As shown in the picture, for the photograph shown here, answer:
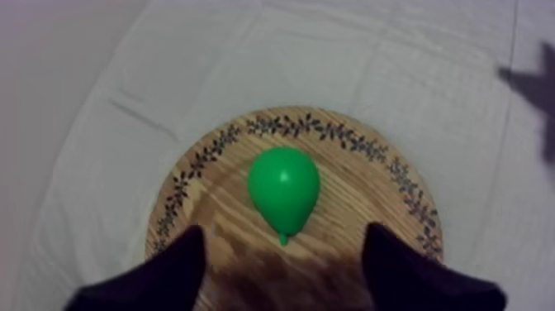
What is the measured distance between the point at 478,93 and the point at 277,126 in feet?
0.788

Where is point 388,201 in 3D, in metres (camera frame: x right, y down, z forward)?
(0.113, 0.044, 0.309)

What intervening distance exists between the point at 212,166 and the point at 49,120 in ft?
0.910

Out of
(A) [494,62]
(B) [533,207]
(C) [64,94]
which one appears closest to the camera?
(B) [533,207]

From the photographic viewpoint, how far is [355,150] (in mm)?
329

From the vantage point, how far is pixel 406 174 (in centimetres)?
30.9

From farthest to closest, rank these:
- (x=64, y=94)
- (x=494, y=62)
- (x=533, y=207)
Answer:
1. (x=64, y=94)
2. (x=494, y=62)
3. (x=533, y=207)

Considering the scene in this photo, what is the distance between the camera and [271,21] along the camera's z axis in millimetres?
410

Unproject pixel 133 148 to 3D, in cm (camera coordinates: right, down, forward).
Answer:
(-20.7, -1.4, 42.7)

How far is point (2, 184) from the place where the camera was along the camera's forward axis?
13.35 inches

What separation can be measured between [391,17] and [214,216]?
12.90 inches

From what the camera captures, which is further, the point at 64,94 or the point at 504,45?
the point at 64,94

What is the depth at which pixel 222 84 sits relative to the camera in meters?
0.409

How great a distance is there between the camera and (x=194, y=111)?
41.1 centimetres

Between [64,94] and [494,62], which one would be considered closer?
[494,62]

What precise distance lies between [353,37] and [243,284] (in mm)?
318

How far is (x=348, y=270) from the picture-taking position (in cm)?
30.5

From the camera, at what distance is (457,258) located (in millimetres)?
280

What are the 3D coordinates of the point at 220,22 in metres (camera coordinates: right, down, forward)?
(-0.084, -0.201, 0.439)

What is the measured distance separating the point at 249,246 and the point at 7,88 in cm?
37.9

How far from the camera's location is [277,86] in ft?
1.259

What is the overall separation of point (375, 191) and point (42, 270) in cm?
53.3
